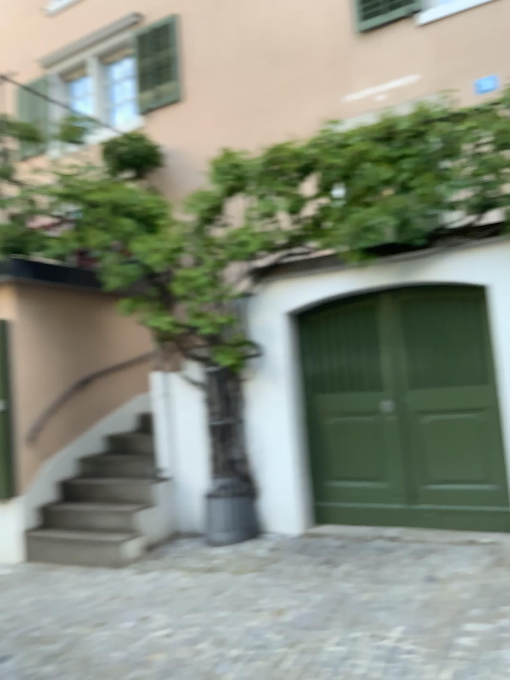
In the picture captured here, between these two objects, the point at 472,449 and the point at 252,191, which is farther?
the point at 252,191

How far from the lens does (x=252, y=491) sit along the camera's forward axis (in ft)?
16.2

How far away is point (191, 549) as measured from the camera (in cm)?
467

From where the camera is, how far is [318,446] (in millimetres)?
4855

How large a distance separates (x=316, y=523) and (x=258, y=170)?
3.00 m

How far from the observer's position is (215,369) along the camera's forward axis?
4961 millimetres

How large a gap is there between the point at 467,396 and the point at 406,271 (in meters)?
1.04

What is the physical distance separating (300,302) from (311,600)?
7.52ft

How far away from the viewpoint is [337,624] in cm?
312

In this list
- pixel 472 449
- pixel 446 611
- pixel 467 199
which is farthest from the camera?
pixel 472 449

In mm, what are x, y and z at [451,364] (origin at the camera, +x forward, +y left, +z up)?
(4375, -1505, -238)

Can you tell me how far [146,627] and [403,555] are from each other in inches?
69.0

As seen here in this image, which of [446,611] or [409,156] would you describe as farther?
[409,156]

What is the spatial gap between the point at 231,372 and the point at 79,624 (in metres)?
2.22

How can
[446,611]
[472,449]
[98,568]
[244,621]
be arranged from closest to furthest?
[446,611], [244,621], [472,449], [98,568]

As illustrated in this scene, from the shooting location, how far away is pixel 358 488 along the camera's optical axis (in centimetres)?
467

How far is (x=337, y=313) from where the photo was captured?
4832mm

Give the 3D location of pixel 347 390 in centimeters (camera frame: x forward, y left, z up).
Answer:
(477, -78, -48)

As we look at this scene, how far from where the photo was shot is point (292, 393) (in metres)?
4.88

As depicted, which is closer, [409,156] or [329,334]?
[409,156]

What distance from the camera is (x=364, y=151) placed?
4.47 metres

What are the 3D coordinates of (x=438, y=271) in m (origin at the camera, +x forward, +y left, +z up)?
(4.28, -1.37, 0.46)

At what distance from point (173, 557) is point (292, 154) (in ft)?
11.1
